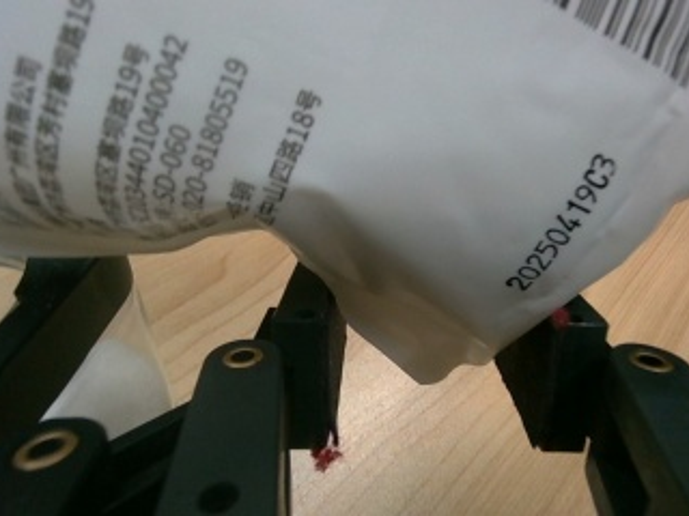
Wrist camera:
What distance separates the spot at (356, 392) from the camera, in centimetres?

Maybe 16.4 centimetres.

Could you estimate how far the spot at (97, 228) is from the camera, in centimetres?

About 7.1 centimetres.

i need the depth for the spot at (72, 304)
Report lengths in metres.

Roughly 0.071 metres from the viewpoint.

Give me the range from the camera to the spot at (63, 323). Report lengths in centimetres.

Depth: 7.0 centimetres.

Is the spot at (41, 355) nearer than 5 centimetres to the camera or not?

Nope.

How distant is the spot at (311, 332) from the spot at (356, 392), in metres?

0.102 metres or so.

